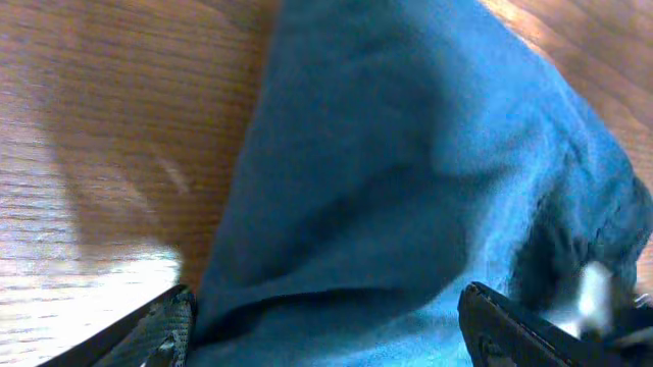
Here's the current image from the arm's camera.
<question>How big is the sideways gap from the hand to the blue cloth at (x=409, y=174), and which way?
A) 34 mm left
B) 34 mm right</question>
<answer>B</answer>
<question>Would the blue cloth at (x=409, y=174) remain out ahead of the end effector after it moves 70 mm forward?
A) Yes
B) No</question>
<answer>B</answer>
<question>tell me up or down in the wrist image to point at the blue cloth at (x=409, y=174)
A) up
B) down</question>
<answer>A</answer>
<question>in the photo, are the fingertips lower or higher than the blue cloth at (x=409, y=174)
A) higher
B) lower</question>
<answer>B</answer>
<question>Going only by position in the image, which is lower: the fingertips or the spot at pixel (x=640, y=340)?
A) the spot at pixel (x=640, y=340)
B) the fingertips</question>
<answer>A</answer>
